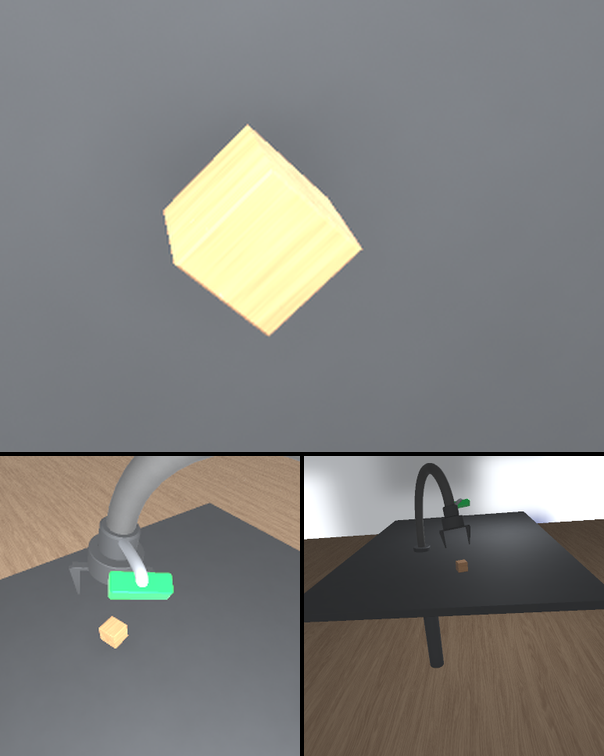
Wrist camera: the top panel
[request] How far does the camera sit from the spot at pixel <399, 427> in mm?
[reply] 319
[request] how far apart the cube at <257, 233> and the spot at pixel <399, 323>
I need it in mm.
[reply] 97
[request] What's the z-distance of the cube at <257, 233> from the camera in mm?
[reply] 220
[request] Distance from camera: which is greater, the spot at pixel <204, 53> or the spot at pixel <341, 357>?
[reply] spot at pixel <341, 357>
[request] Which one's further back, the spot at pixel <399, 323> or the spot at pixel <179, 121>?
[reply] spot at pixel <399, 323>
